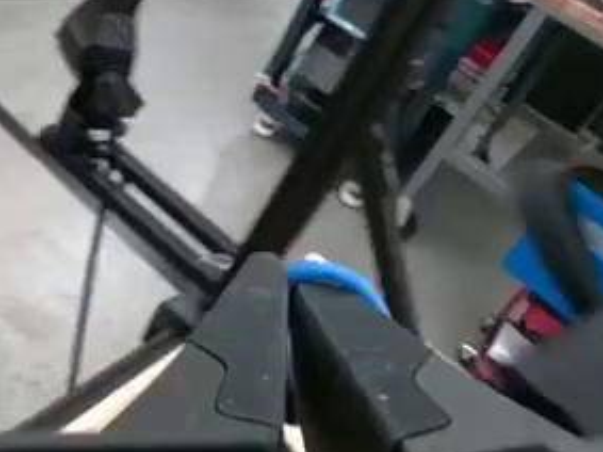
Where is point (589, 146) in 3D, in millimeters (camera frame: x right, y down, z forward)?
(1240, -356, 3137)

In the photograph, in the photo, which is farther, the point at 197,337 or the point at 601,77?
the point at 601,77

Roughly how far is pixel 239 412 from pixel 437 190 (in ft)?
9.90

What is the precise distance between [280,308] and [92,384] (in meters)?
0.48

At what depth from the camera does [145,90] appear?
2.52 m

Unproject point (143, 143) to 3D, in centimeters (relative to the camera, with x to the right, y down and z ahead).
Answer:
(-52.7, -27.3, 223.4)

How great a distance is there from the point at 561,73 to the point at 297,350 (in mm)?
3396

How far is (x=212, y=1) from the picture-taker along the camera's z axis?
11.776ft

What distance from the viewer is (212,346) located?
2.96 inches

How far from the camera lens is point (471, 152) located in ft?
9.10

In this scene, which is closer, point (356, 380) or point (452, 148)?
point (356, 380)

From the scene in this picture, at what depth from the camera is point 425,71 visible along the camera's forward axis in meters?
2.37

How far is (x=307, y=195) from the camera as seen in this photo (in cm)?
58.2

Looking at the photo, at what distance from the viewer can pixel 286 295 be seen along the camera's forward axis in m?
0.09

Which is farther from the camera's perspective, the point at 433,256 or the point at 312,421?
the point at 433,256

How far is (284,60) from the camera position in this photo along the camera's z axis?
260.0cm

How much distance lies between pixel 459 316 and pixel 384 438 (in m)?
2.35

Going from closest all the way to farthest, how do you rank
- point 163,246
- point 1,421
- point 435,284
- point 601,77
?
point 163,246 < point 1,421 < point 435,284 < point 601,77

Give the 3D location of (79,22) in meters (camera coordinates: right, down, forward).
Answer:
(-0.214, -0.196, 0.631)

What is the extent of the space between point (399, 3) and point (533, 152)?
276.1 centimetres

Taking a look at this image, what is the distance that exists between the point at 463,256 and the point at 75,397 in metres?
2.29

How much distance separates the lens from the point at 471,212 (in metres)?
3.00

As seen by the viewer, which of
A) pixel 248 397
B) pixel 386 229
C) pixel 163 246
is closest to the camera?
pixel 248 397
